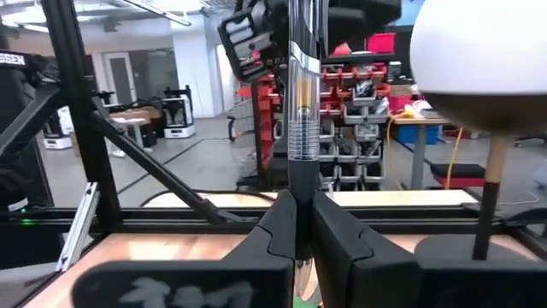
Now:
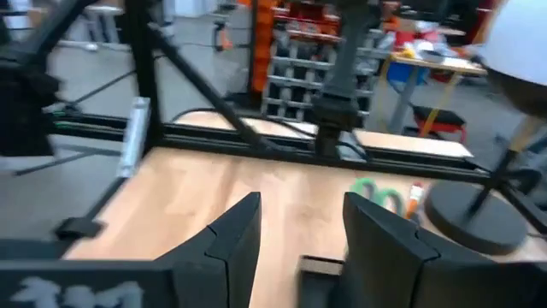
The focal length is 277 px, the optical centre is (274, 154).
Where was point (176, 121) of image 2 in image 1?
[144, 205]
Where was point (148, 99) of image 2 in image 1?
[95, 184]
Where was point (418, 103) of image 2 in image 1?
[437, 161]
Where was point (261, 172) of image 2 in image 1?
[216, 249]
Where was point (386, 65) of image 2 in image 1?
[388, 128]
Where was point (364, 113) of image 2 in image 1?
[377, 178]
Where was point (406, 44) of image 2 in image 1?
[405, 107]
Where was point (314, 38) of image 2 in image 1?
hidden
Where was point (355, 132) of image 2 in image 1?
[335, 193]
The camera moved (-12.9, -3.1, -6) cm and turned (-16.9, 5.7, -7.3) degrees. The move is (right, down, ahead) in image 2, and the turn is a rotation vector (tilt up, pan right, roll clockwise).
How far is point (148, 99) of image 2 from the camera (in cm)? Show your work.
Match in image 1: (95, 184)
Lens distortion: small
With the camera's turn undone = (95, 184) rotated by (16.9, -5.7, 7.3) degrees = (51, 73)
Parallax in x = 51 - 148 = -97 px
Pixels from centre = 51 - 274 = -223 px
Depth = (focal length · move right - pixels from centre · move ahead) / parallax = (277 · (-12.9) - (-223) · (-6)) / (-97) = (-3573.3 - 1338) / (-97) = -4911.3 / (-97) = 50.6 cm
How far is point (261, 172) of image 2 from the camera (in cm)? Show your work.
Match in image 1: (216, 249)
Lens distortion: small
With the camera's turn undone = (216, 249) rotated by (16.9, -5.7, 7.3) degrees = (184, 156)
Parallax in x = 184 - 261 = -77 px
Pixels from centre = 184 - 274 = -90 px
Depth = (focal length · move right - pixels from centre · move ahead) / parallax = (277 · (-12.9) - (-90) · (-6)) / (-77) = (-3573.3 - 540) / (-77) = -4113.3 / (-77) = 53.4 cm
